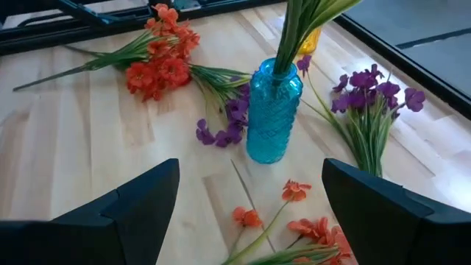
Vertical direction of the purple blossom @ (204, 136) from the red flower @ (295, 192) in the frame: up
For the yellow vase versus the purple blossom in the camera frame, the vertical direction is up.
Relative to the red flower, the yellow vase in camera depth is farther.
Compared with the red flower, the purple blossom sits to the left in the photo.
To reach the horizontal middle of the picture, the yellow vase must slide left.
